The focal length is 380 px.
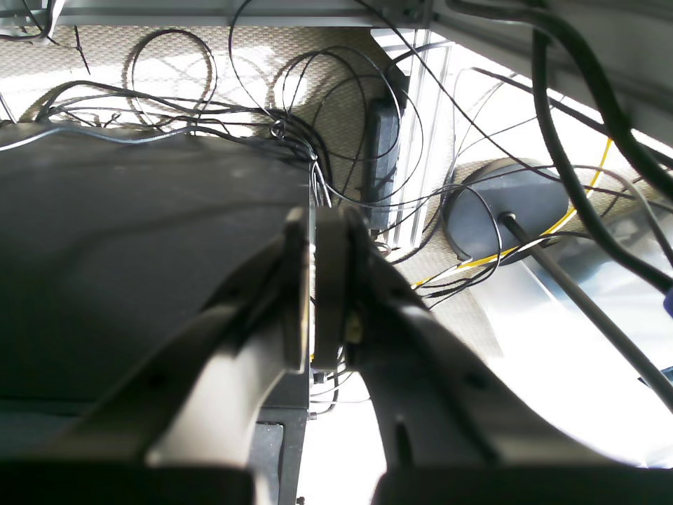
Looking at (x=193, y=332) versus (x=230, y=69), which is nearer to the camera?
(x=193, y=332)

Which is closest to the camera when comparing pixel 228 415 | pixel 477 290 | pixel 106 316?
pixel 228 415

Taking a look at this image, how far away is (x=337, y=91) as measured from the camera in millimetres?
590

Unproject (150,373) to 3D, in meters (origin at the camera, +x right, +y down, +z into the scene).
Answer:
(-0.030, 0.020, 0.061)

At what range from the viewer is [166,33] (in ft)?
1.76

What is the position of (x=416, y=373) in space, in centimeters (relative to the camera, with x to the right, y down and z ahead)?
(1.4, 2.2, 7.0)

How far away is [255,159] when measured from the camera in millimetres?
550

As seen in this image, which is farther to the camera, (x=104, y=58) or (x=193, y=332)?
(x=104, y=58)

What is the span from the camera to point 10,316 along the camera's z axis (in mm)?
276

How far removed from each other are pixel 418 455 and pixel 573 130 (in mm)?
749

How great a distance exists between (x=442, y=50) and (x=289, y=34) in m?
0.21

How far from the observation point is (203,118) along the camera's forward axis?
1.975ft

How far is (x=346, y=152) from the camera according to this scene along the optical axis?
64.2cm

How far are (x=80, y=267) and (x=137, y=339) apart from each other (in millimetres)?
110

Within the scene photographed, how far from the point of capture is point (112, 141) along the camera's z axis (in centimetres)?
55.1

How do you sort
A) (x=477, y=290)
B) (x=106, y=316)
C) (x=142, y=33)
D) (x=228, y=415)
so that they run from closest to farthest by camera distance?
(x=228, y=415) → (x=106, y=316) → (x=142, y=33) → (x=477, y=290)

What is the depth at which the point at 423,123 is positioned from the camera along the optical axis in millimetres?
588

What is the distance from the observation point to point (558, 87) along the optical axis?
0.22 meters

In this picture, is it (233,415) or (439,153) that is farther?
(439,153)

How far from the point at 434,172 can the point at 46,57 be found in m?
0.62

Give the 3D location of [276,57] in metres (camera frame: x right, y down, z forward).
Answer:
(-0.089, -0.288, 0.560)

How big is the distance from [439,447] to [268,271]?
5.2cm

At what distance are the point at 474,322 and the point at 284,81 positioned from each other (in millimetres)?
598
